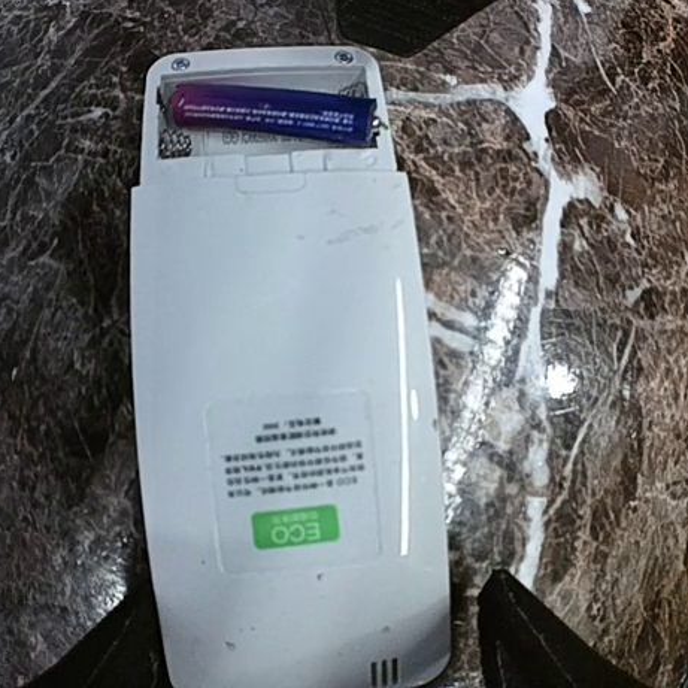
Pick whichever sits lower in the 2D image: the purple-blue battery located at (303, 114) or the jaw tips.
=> the jaw tips
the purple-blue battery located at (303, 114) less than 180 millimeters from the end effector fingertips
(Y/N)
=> Y
